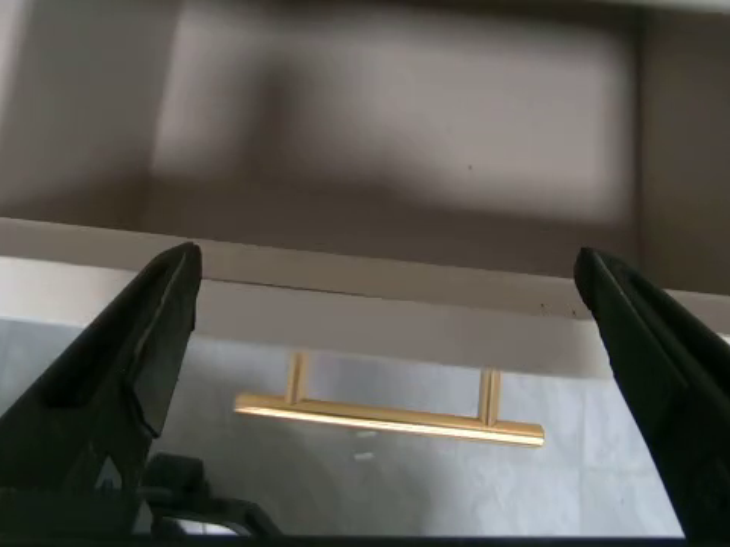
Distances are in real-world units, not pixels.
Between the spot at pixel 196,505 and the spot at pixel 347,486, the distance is 19.5 cm.
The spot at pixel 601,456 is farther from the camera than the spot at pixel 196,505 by 10.8 cm.
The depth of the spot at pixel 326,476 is 66.0 cm.
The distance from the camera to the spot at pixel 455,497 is 65.8 cm.
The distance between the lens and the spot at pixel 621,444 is 66.8 cm.
